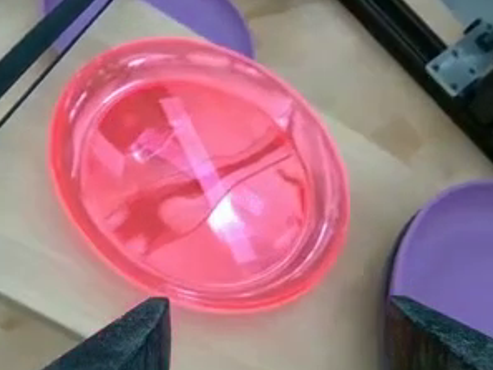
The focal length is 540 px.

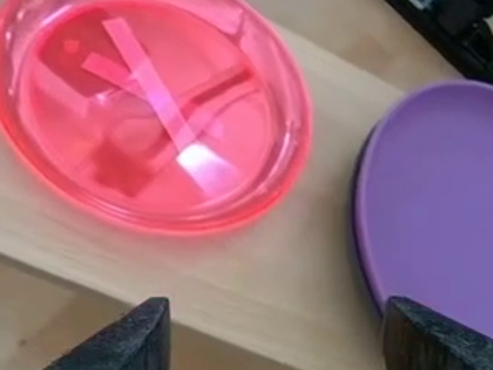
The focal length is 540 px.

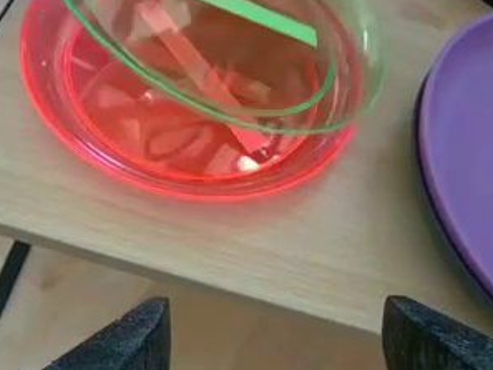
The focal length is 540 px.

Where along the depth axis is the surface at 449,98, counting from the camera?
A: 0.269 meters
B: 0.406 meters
A
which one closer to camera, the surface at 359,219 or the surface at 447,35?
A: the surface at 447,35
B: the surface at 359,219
B
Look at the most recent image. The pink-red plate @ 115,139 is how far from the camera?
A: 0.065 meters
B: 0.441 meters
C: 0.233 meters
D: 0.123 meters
C
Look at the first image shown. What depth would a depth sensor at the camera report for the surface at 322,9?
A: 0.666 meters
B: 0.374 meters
A
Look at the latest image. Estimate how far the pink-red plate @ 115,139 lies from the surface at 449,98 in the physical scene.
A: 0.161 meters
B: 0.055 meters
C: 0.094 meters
A
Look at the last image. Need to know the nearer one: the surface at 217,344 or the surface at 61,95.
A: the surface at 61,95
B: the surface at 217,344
A
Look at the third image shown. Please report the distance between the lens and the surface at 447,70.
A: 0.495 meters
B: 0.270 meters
B
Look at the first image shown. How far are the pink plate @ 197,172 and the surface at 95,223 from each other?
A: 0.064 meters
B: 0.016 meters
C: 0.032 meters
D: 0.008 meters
A
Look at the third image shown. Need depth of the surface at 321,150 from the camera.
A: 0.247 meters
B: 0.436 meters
A
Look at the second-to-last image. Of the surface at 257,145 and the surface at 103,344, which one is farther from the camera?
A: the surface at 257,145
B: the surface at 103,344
A
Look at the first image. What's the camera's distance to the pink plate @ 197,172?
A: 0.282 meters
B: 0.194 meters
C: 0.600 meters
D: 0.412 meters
A
